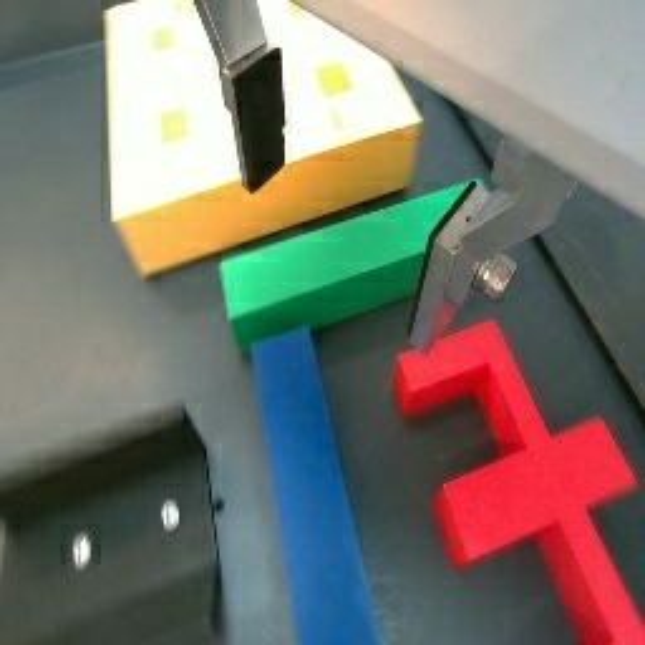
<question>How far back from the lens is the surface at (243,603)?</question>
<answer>0.218 m.</answer>
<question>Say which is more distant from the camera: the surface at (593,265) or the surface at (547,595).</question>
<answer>The surface at (593,265).</answer>
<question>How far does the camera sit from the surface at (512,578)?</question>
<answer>0.218 m.</answer>
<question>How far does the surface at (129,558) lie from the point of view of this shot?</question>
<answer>0.223 m.</answer>
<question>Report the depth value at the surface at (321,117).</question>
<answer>0.306 m.</answer>
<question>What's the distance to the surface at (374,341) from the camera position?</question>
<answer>0.284 m.</answer>
